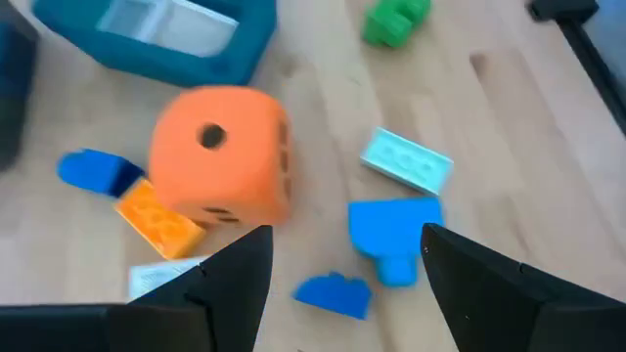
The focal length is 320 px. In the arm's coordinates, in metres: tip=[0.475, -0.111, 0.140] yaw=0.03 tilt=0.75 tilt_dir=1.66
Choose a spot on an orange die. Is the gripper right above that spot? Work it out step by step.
Orange die: pixel (224, 152)
Going straight down, the gripper lands at: (341, 273)
Offset right in the picture: about -0.068 m
Offset up in the picture: about 0.065 m
Picture right, in the arm's axes = (cos(yaw), sin(yaw)) = (cos(0.03), sin(0.03)) = (1.000, 0.030)
Picture up, in the arm's axes = (-sin(yaw), cos(yaw)) = (-0.030, 1.000)
Move = offset right * picture right + offset up * picture up = -0.068 * (1.000, 0.030) + 0.065 * (-0.030, 1.000) = (-0.070, 0.063) m
New position = tip + move = (0.475, -0.111) + (-0.070, 0.063) = (0.405, -0.048) m
Length of the move = sqrt((-0.070)^2 + 0.063^2) = 0.094 m
Lined up (within 0.02 m)? 0.094 >= 0.02, so no
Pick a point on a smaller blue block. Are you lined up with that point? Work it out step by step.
Smaller blue block: pixel (334, 292)
Going straight down, the gripper lands at: (341, 273)
Offset right in the picture: about -0.004 m
Offset up in the picture: about -0.013 m
Picture right, in the arm's axes = (cos(yaw), sin(yaw)) = (cos(0.03), sin(0.03)) = (1.000, 0.030)
Picture up, in the arm's axes = (-sin(yaw), cos(yaw)) = (-0.030, 1.000)
Move = offset right * picture right + offset up * picture up = -0.004 * (1.000, 0.030) + (-0.013) * (-0.030, 1.000) = (-0.004, -0.013) m
New position = tip + move = (0.475, -0.111) + (-0.004, -0.013) = (0.471, -0.124) m
Length of the move = sqrt((-0.004)^2 + (-0.013)^2) = 0.014 m
Lined up (within 0.02 m)? 0.014 < 0.02, so yes
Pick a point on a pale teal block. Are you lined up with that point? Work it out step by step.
Pale teal block: pixel (408, 162)
Going straight down, the gripper lands at: (341, 273)
Offset right in the picture: about 0.057 m
Offset up in the picture: about 0.084 m
Picture right, in the arm's axes = (cos(yaw), sin(yaw)) = (cos(0.03), sin(0.03)) = (1.000, 0.030)
Picture up, in the arm's axes = (-sin(yaw), cos(yaw)) = (-0.030, 1.000)
Move = offset right * picture right + offset up * picture up = 0.057 * (1.000, 0.030) + 0.084 * (-0.030, 1.000) = (0.054, 0.086) m
New position = tip + move = (0.475, -0.111) + (0.054, 0.086) = (0.529, -0.025) m
Length of the move = sqrt(0.054^2 + 0.086^2) = 0.102 m
Lined up (within 0.02 m)? 0.102 >= 0.02, so no
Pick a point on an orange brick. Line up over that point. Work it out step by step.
Orange brick: pixel (160, 217)
Going straight down, the gripper lands at: (341, 273)
Offset right in the picture: about -0.137 m
Offset up in the picture: about 0.043 m
Picture right, in the arm's axes = (cos(yaw), sin(yaw)) = (cos(0.03), sin(0.03)) = (1.000, 0.030)
Picture up, in the arm's axes = (-sin(yaw), cos(yaw)) = (-0.030, 1.000)
Move = offset right * picture right + offset up * picture up = -0.137 * (1.000, 0.030) + 0.043 * (-0.030, 1.000) = (-0.138, 0.039) m
New position = tip + move = (0.475, -0.111) + (-0.138, 0.039) = (0.337, -0.072) m
Length of the move = sqrt((-0.138)^2 + 0.039^2) = 0.143 m
Lined up before moving (within 0.02 m)? 0.143 >= 0.02, so no
